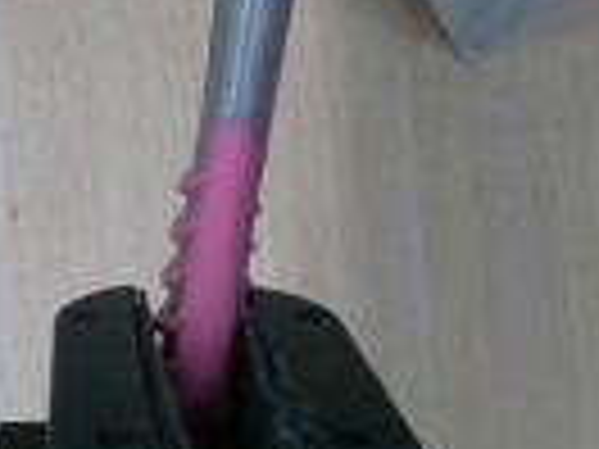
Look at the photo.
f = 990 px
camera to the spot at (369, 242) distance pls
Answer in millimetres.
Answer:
196
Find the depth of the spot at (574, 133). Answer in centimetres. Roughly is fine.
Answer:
20
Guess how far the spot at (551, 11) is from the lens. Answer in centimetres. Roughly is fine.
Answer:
20
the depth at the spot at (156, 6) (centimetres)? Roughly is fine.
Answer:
20
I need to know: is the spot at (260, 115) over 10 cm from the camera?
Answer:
nope
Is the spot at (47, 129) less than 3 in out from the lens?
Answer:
nope
